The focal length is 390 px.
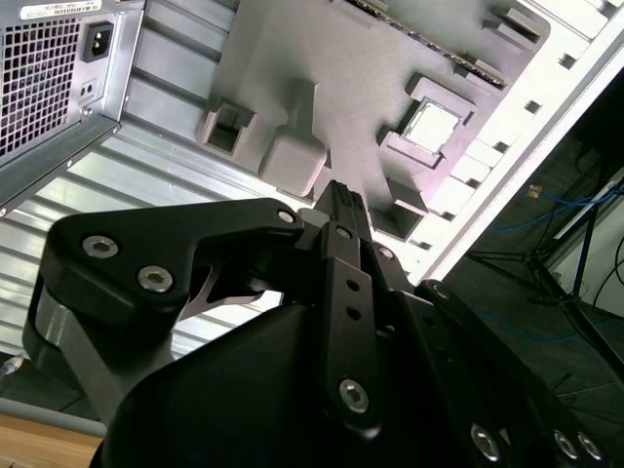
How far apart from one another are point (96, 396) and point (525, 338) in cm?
196.9

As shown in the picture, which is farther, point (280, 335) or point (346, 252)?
point (346, 252)

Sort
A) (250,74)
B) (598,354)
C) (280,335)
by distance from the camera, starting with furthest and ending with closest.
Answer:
(598,354), (250,74), (280,335)

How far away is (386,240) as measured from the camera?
0.40 meters

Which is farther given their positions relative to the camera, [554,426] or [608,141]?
[608,141]

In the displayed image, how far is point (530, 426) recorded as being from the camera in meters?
0.08

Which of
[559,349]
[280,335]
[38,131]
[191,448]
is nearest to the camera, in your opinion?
[191,448]

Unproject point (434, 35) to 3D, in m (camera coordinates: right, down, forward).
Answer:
(0.093, -0.148, 0.289)

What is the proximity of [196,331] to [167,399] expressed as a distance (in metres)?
0.44

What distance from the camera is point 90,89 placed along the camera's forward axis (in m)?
0.28

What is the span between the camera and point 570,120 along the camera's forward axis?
33.1cm

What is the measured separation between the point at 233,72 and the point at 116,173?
0.15m

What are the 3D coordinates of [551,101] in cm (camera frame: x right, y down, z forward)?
(20.2, -11.0, 32.2)

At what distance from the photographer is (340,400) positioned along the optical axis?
6.3cm

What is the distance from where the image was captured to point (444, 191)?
0.37m

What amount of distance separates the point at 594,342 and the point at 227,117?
1174 millimetres

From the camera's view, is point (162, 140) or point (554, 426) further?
point (162, 140)

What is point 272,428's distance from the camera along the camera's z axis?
0.197 ft

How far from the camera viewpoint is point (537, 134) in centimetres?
33.8

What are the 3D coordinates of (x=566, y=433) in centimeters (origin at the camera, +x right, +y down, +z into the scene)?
(5.6, 4.4, 8.3)

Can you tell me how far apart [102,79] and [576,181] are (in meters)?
1.45

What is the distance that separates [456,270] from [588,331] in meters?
0.50

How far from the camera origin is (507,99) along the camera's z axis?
32.1 cm
